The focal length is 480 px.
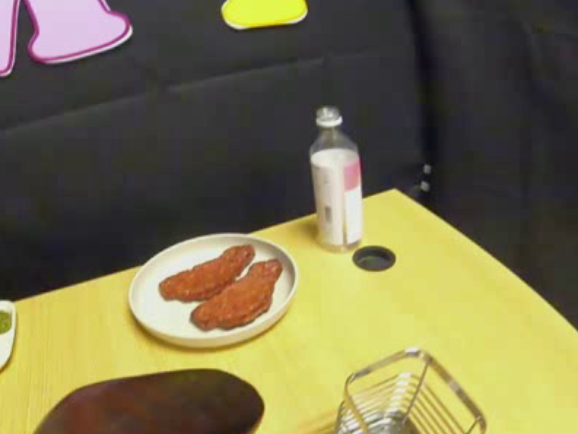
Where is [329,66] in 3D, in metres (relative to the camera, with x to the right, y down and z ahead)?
(0.095, -0.286, 0.788)

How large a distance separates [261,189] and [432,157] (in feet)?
1.391

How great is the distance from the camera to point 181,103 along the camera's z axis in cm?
68.2

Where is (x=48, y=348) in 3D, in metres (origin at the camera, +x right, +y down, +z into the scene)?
(-0.274, 0.178, 0.476)

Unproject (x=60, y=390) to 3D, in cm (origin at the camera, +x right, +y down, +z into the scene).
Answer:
(-22.7, 21.0, 41.7)

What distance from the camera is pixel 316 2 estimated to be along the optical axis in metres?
0.735

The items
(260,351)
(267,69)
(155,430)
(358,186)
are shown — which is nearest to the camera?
(155,430)

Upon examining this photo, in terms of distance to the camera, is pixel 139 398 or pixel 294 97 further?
pixel 294 97

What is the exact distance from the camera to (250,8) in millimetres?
682

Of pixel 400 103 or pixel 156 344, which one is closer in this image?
pixel 156 344

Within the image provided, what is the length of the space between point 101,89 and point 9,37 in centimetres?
15.7

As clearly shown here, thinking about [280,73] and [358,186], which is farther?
[280,73]

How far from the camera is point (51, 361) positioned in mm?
457

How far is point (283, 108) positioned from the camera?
0.773 meters

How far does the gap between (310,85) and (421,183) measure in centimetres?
37.2

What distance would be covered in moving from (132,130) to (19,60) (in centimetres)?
20.2

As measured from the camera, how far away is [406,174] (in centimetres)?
97.4

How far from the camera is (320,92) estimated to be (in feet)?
2.619

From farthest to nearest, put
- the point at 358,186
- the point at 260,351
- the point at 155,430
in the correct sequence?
the point at 358,186
the point at 260,351
the point at 155,430

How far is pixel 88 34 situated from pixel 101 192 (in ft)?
0.898

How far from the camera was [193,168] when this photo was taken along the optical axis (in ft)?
2.401

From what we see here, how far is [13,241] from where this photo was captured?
0.631 m

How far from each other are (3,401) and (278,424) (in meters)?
0.296
